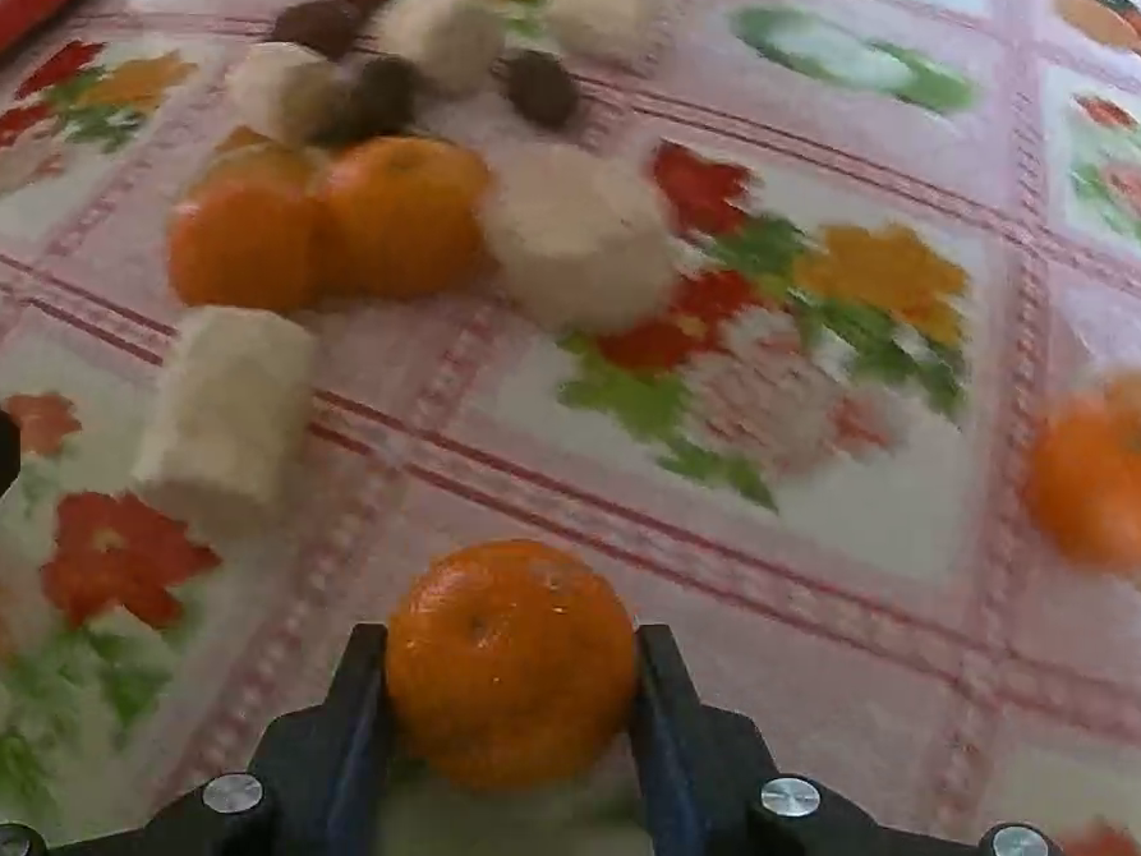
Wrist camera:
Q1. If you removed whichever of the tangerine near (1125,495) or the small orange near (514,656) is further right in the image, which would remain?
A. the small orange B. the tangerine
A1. A

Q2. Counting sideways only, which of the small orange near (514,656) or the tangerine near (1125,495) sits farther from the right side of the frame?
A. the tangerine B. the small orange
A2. B

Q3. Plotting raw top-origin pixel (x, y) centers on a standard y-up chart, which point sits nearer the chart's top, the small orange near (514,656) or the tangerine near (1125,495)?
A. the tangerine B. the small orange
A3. B

